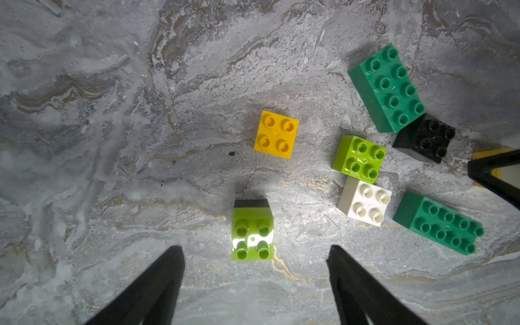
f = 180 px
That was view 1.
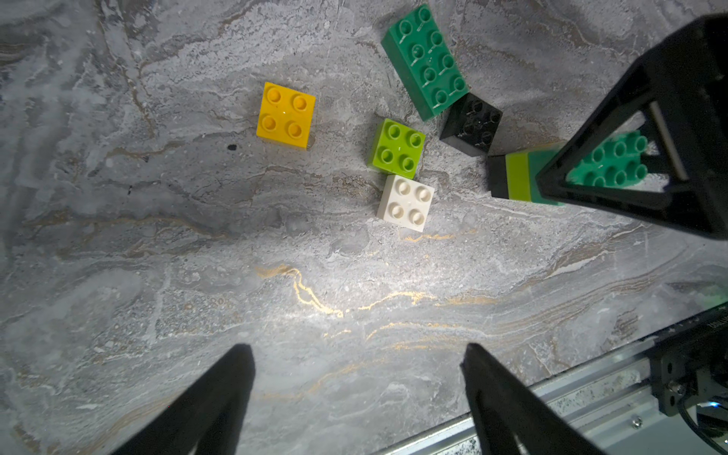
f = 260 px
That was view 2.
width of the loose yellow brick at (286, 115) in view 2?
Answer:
Measured across, the loose yellow brick at (286, 115) in view 2 comes to 0.032m.
